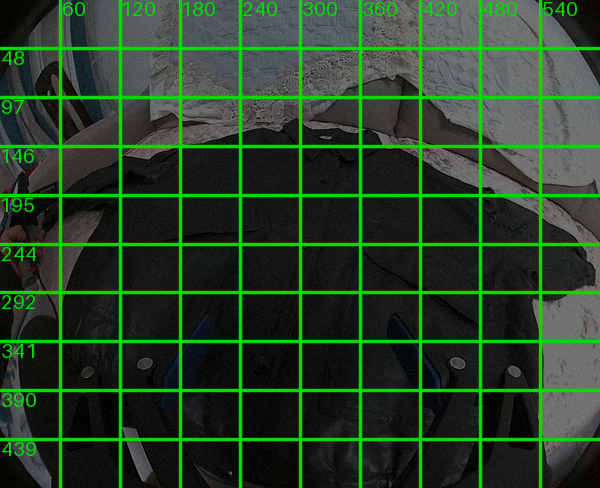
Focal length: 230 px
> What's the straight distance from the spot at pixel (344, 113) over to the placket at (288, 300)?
roughly 46.5 centimeters
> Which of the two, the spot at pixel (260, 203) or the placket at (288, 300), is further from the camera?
The more distant is the spot at pixel (260, 203).
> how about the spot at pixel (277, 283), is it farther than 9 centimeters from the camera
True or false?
true
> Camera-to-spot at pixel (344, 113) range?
Looks like 46.0 centimeters.
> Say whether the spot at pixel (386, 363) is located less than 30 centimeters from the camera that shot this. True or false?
true
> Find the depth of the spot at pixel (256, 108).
About 45.8 centimeters.
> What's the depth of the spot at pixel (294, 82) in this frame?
41.0 centimeters or so.
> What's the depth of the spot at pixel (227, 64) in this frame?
I'd estimate 40.9 centimeters.
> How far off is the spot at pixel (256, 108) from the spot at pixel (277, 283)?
Around 44.9 centimeters, point to point.
